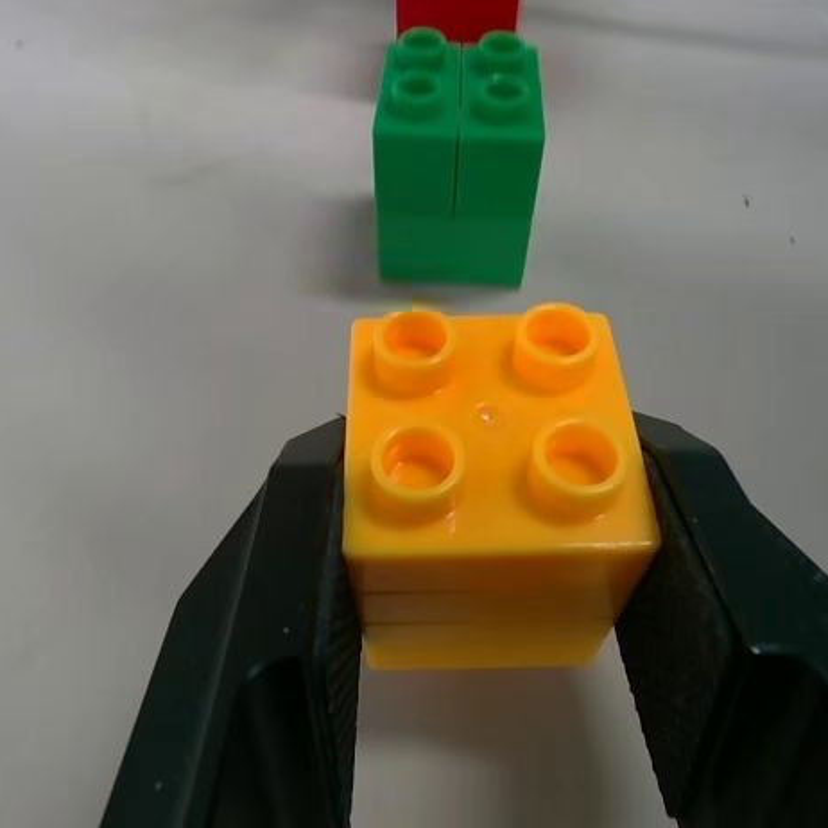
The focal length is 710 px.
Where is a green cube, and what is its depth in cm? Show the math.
Location: (418, 110)
Opposite edges: (375, 118), (458, 124)
Apparent size = sqrt((458 - 375)**2 + (124 - 118)**2) = 83 px
True size ~ 1.5 cm
Distance = focal length * true size / apparent size = 710 * 1.5 / 83 = 12.8 cm
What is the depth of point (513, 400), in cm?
8.3
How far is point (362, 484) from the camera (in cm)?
7.7
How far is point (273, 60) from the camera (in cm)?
20.5
